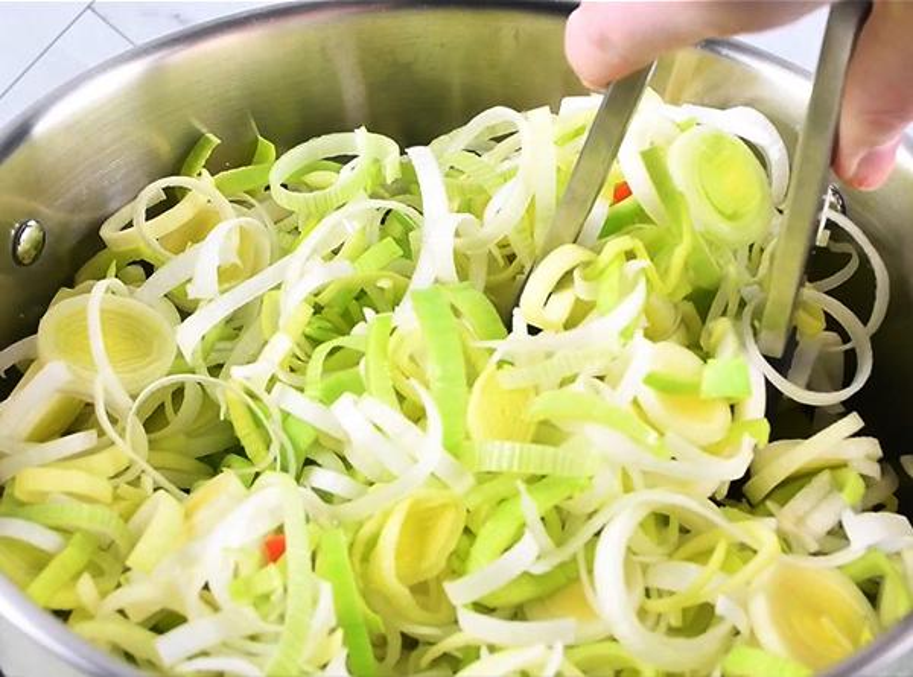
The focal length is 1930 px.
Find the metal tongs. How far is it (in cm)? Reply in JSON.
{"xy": [592, 165], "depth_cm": 47.7}
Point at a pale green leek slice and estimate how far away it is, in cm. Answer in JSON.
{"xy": [122, 340], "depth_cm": 50.2}
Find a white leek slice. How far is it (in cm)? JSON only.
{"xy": [515, 630], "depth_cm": 43.7}
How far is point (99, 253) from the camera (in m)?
0.530
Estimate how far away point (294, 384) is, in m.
0.488
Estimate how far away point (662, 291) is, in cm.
49.2
